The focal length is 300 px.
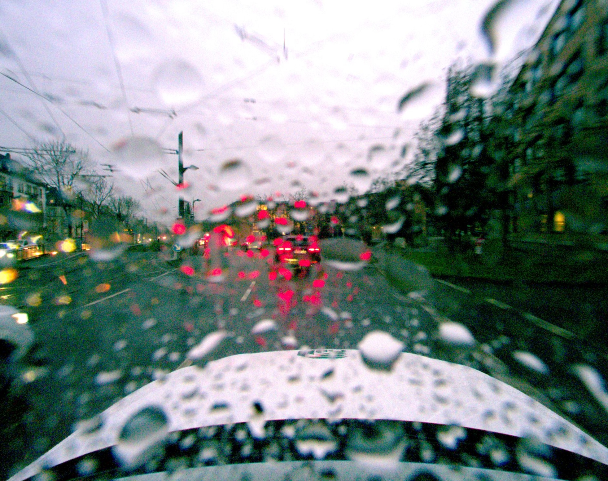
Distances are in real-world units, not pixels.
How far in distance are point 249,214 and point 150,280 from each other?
42.7 metres

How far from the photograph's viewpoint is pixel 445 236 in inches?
1598

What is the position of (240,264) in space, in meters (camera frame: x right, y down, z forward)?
(-3.39, 1.28, 16.32)

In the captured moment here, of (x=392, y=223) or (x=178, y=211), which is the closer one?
(x=178, y=211)

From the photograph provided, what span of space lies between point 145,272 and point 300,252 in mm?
11682

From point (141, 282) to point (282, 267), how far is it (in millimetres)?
11152

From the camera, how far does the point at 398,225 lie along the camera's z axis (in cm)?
3165

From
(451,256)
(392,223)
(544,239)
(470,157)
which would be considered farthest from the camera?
(392,223)

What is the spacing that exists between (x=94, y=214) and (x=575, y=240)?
50490mm

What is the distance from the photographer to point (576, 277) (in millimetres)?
9025

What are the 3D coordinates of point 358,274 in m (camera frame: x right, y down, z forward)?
(2.14, 1.31, 11.75)

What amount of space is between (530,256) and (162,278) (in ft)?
67.6

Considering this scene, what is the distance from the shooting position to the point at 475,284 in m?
8.74

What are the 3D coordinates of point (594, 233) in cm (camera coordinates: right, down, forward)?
(1853, -43, 1831)

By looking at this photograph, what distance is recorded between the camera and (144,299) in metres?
18.3

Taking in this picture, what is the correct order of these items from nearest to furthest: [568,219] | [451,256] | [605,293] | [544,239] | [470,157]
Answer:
[605,293], [470,157], [451,256], [568,219], [544,239]

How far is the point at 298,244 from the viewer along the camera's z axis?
38.4 ft

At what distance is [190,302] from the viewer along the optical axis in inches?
755

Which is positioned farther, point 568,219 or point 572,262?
point 568,219

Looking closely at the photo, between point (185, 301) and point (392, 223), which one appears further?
point (392, 223)

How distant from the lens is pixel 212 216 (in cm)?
1986

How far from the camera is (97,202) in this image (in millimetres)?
40450

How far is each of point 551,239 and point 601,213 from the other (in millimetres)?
7942
